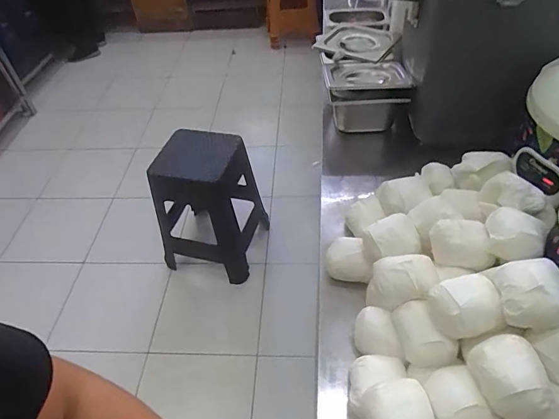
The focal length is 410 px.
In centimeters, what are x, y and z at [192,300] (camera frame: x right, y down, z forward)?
(-36.5, 38.4, 174.6)

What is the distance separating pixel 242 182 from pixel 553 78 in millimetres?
1187

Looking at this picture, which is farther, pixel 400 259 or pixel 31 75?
pixel 31 75

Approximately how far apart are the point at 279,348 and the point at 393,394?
1.076 m

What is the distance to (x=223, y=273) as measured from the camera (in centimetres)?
174.8

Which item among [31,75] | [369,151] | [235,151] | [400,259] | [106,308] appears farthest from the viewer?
[31,75]

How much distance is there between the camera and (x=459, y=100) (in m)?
0.778

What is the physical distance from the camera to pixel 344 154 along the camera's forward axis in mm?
1002

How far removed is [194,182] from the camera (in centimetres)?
144.2

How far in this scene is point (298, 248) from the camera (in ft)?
7.048

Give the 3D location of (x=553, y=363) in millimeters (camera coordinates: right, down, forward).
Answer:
(307, 173, 463)

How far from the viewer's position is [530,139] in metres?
0.633

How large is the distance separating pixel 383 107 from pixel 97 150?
180.2 cm

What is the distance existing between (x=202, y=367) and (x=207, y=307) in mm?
269

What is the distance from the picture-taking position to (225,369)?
4.858 ft

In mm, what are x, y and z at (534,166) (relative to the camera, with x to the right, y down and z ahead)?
(395, -67, 640)

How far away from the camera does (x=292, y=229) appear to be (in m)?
2.111

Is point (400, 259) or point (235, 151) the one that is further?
point (235, 151)

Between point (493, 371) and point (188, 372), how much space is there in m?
1.267

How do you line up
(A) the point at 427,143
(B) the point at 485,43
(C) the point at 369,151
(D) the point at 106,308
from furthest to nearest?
(D) the point at 106,308
(C) the point at 369,151
(A) the point at 427,143
(B) the point at 485,43

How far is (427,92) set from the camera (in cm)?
81.1

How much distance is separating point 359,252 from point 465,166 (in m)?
0.239

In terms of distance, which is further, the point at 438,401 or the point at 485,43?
the point at 485,43
